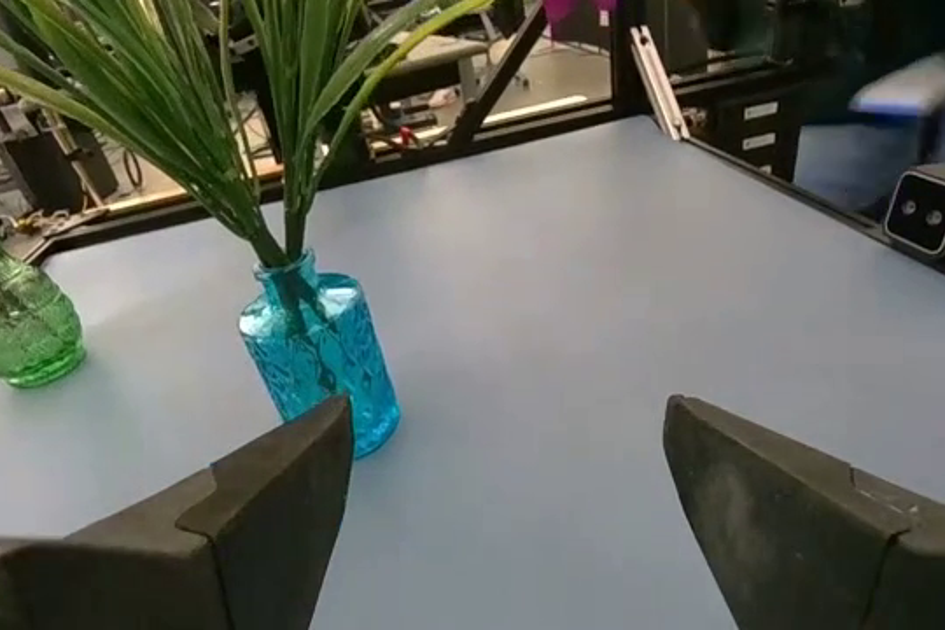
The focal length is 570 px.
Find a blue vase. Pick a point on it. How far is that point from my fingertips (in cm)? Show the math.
Where the fingertips would meet: pixel (512, 419), depth: about 11.0 cm
Blue vase: pixel (319, 356), depth: about 27.4 cm
Ahead = object depth - fingertip depth = 27.4 - 11.0 = 16.4 cm
Right of the fingertips: about -7.8 cm
Down from the fingertips: about -0.2 cm
Straight-line distance = sqrt(ahead^2 + right^2 + down^2) = sqrt(16.4^2 + (-7.8)^2 + (-0.2)^2) = 18.2 cm
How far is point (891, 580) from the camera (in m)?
0.058
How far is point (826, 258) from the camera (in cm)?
38.1
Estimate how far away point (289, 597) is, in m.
0.078
